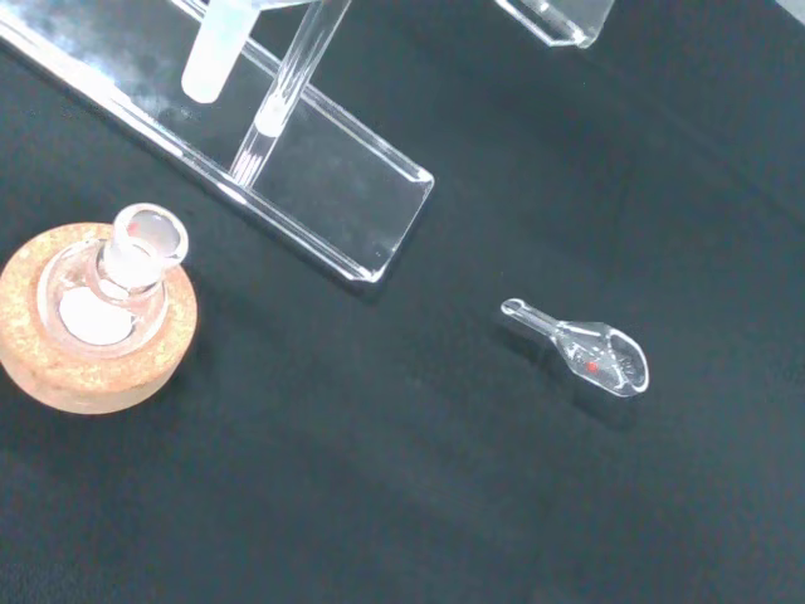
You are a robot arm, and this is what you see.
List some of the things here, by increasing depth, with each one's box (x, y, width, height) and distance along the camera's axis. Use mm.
1. round cork ring: [0, 223, 197, 191]; 304 mm
2. clear glass flask: [38, 204, 151, 155]; 309 mm
3. clear acrylic stand: [0, 0, 434, 283]; 440 mm

